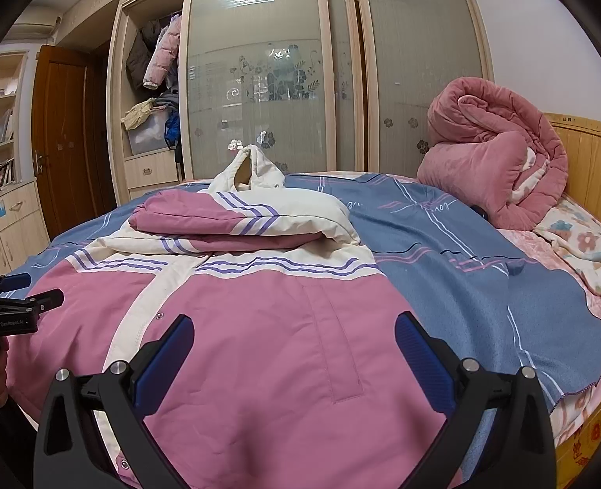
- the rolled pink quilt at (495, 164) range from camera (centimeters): 51.2
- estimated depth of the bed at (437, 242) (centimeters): 38.1
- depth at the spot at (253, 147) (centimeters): 72.5
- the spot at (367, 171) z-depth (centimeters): 119.5
